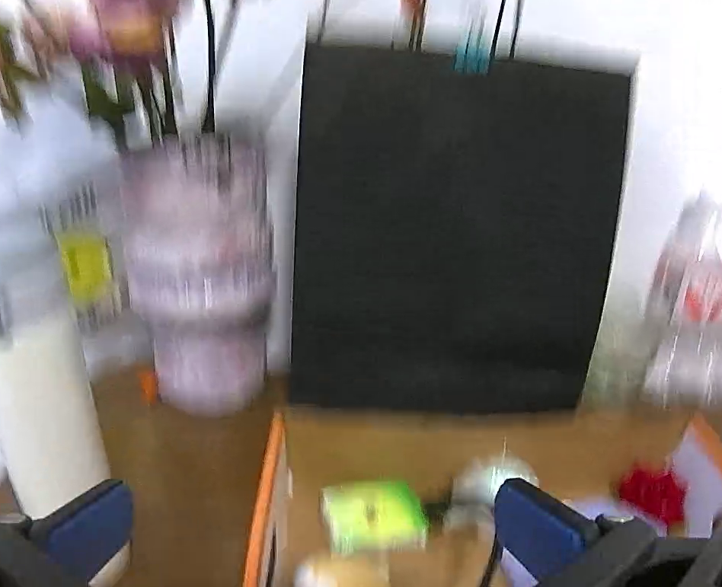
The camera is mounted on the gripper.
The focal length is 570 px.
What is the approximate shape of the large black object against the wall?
Approximately rectangular
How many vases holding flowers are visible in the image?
One
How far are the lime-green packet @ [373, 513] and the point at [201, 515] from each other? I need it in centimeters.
12.8 cm.
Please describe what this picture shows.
The picture is a blurred view of a brown surface holding a pinkish vase of flowers, a large black panel or bag, bottles, and an open, orange-edged box containing small items, with gripper fingers visible at the bottom.
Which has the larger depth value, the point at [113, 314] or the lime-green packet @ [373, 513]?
The point at [113, 314].
